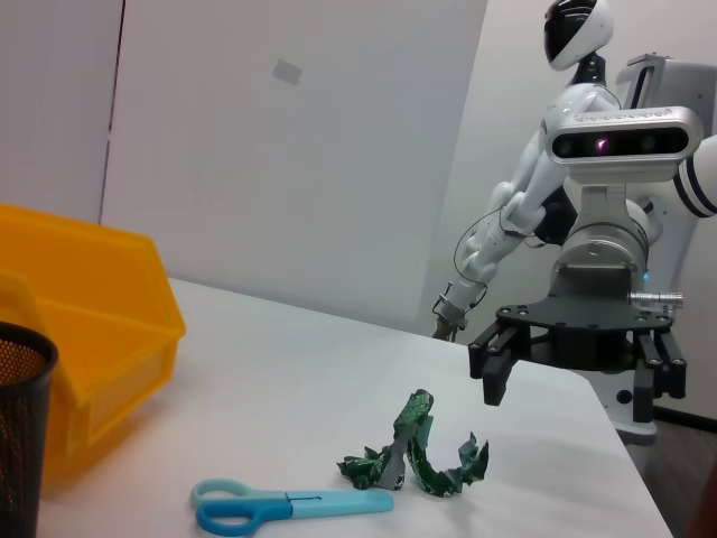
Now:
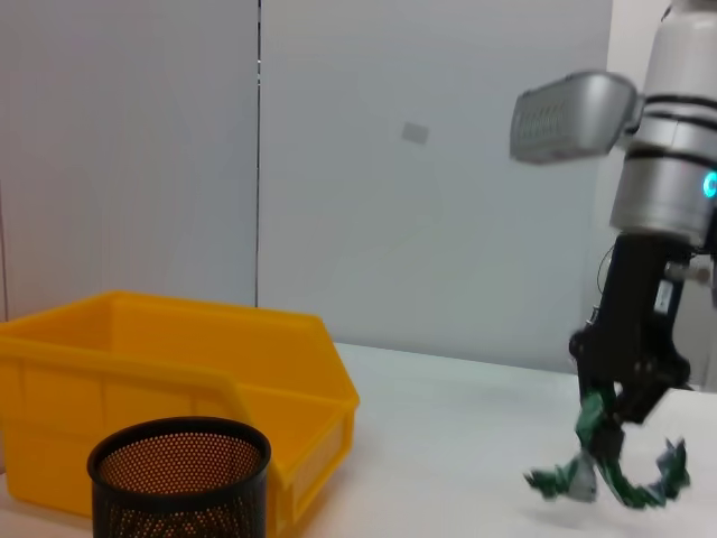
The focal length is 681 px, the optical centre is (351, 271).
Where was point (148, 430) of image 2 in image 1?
out of view
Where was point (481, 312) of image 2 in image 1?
[332, 264]
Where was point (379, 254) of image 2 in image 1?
[237, 194]
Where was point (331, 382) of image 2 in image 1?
[156, 309]
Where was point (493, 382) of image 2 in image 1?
[333, 333]
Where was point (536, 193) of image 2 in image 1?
[399, 153]
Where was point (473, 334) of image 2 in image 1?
[322, 286]
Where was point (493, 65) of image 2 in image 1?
[373, 15]
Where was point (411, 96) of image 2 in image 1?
[288, 33]
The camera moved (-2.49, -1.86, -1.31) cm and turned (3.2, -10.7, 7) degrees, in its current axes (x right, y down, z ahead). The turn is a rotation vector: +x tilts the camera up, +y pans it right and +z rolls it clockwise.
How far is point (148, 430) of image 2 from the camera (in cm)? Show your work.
In image 1: out of view, so can't triangulate
Estimated depth ≈ 35.4 cm
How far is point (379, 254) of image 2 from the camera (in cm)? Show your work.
In image 1: (237, 194)
Lens distortion: small
Corrected for the turn = (237, 194) rotated by (-3.2, 10.7, -7) degrees = (359, 240)
Shift in x = 359 - 379 = -20 px
Pixels from centre = 359 - 351 = 8 px
Depth = (focal length × move right - pixels from centre × move ahead) / shift = (681 × (-2.49) - 8 × (-1.31)) / (-20) = (-1695.69 - (-10.48)) / (-20) = -1685.21 / (-20) = 84.3 cm
